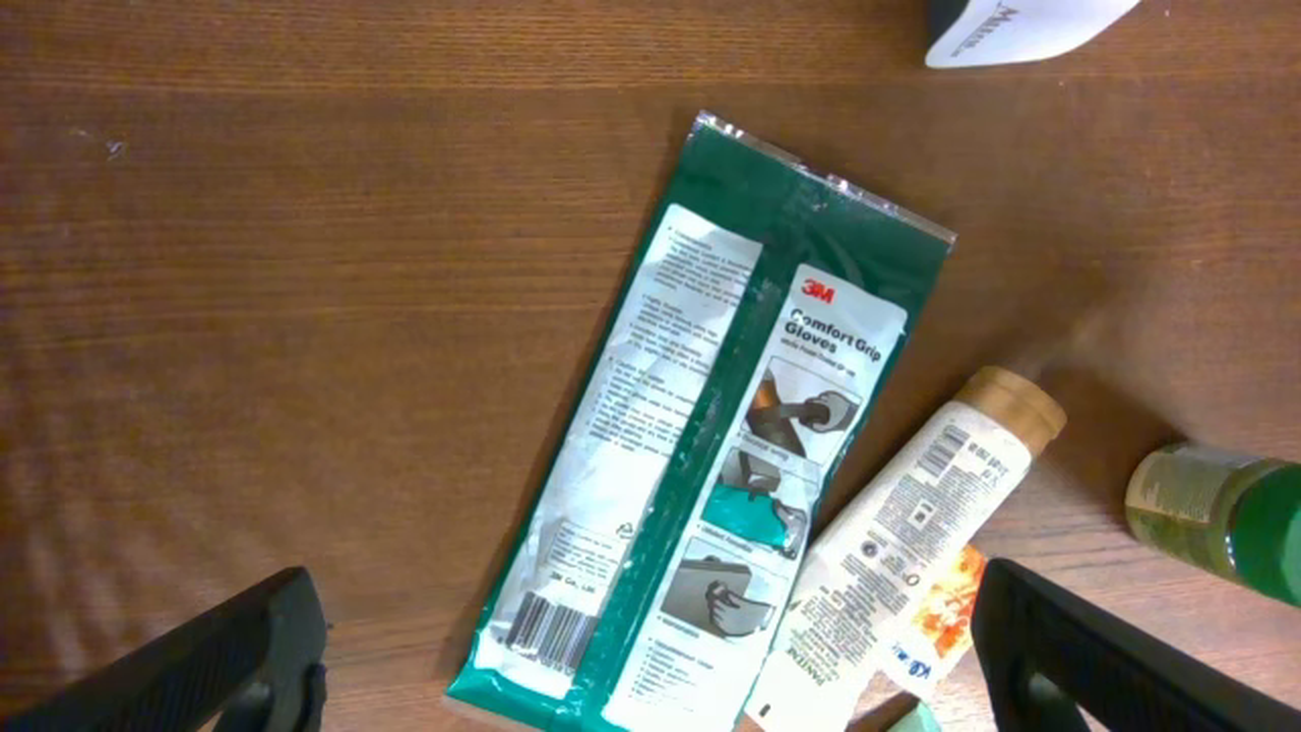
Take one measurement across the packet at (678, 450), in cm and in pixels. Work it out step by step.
True span ≈ 12.3 cm
Edges: (578, 405), (814, 511)
Span in the image = √((814 - 578)² + (511 - 405)²) = 259 px
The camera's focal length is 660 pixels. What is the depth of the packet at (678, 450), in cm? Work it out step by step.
Depth = focal length · true span / span in the image = 660 · 12.3 / 259 = 31.3 cm
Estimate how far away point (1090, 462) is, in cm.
37.3
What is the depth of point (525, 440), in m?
0.322
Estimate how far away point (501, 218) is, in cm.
31.5
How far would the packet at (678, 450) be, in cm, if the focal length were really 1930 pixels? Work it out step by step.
Depth = focal length · true span / span in the image = 1930 · 12.3 / 259 = 91.7 cm
